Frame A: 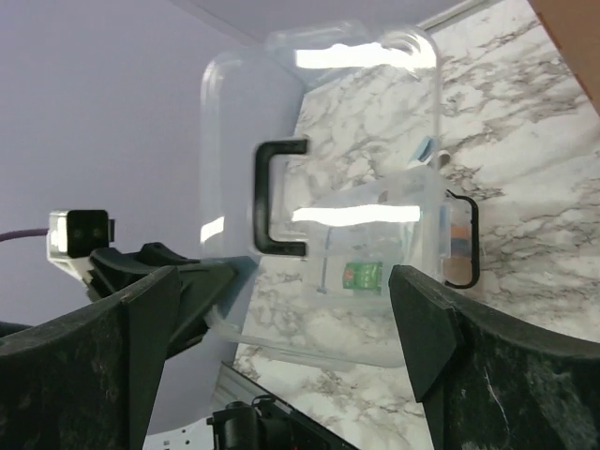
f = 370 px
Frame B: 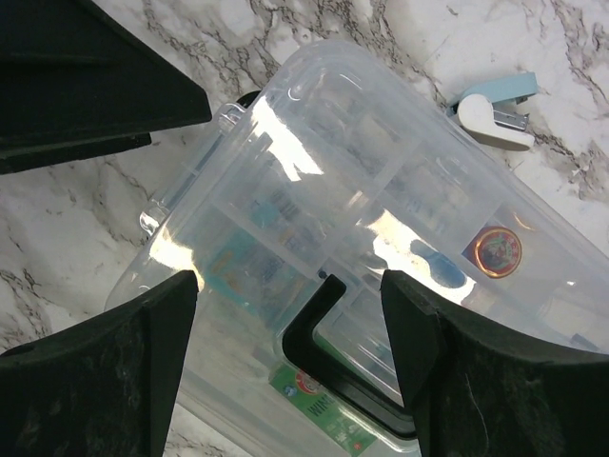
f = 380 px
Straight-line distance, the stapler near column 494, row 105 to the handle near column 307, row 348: 22.8 centimetres.
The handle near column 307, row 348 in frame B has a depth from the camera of 16.0 centimetres.
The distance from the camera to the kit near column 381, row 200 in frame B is 15.7 centimetres.
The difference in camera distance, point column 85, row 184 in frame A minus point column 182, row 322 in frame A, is 42.9 centimetres.
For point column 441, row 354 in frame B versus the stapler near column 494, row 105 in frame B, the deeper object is the stapler near column 494, row 105 in frame B.
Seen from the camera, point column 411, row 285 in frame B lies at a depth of 12.0 centimetres.
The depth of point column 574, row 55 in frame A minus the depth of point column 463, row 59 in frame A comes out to -32.5 centimetres.
